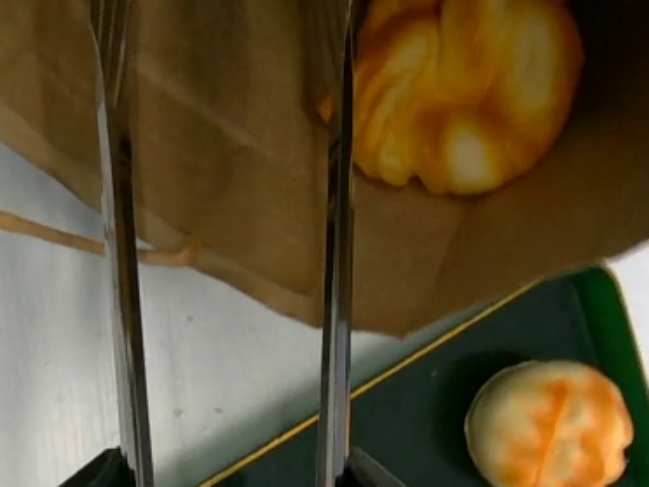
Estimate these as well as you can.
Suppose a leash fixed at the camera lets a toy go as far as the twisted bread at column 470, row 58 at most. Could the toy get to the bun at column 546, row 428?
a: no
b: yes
a
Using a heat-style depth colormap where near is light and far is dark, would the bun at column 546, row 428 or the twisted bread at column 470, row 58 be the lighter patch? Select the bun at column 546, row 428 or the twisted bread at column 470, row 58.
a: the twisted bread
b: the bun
a
